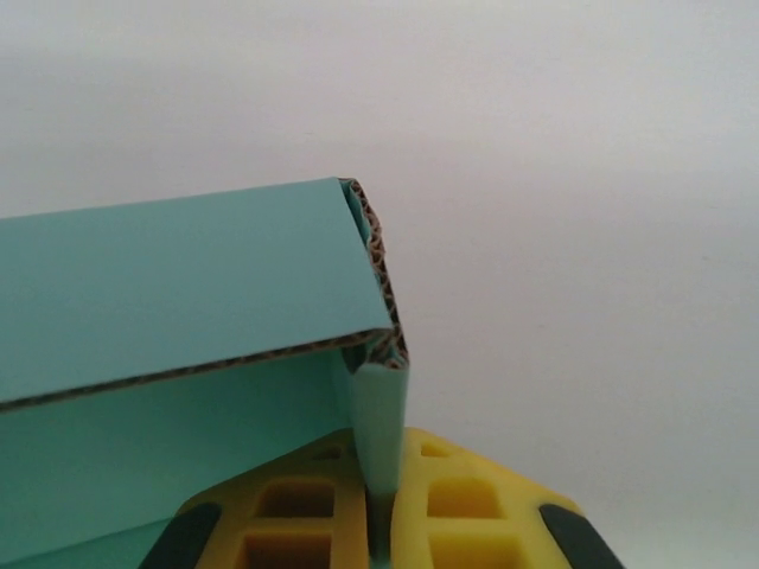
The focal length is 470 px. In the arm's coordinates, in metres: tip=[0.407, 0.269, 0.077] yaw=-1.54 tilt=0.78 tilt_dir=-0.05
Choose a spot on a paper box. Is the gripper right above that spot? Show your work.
Paper box: pixel (187, 338)
Where the gripper would land: (372, 451)
Gap right in the image: about -0.029 m
Gap up in the image: about 0.017 m
Image right, in the arm's axes = (cos(yaw), sin(yaw)) = (cos(-1.54), sin(-1.54)) = (0.031, -1.000)
Image up, in the arm's axes = (-sin(yaw), cos(yaw)) = (1.000, 0.031)
Move = gap right * image right + gap up * image up = -0.029 * (0.031, -1.000) + 0.017 * (1.000, 0.031) = (0.016, 0.030) m
New position = tip + move = (0.407, 0.269) + (0.016, 0.030) = (0.423, 0.299) m
Distance to move = sqrt(0.016^2 + 0.030^2) = 0.034 m
Lined up (within 0.02 m)? 0.034 >= 0.02, so no
